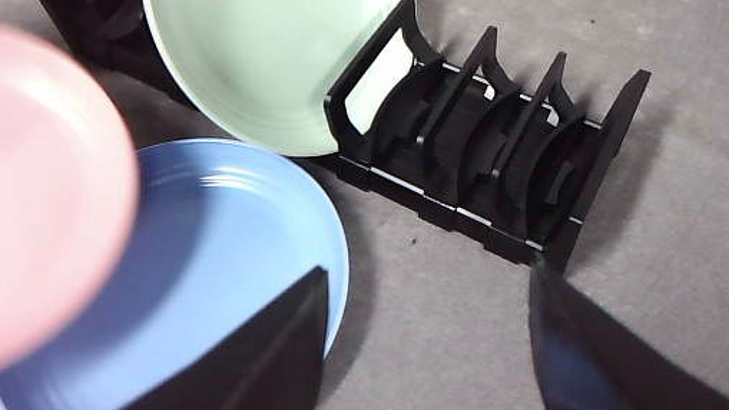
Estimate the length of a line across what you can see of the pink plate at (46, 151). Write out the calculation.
Real size ≈ 16.4 cm
Edges: (46, 339), (47, 44)
Size in pixels = √((47 - 46)² + (339 - 44)²) = 295 px
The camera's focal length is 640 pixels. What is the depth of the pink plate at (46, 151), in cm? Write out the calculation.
Distance from the camera = focal length × real size / size in pixels = 640 × 16.4 / 295 = 35.6 cm
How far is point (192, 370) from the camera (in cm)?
8.4
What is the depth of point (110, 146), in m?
0.369
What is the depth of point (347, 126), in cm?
41.0
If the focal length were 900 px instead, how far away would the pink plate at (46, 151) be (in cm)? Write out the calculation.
Distance from the camera = focal length × real size / size in pixels = 900 × 16.4 / 295 = 50.0 cm
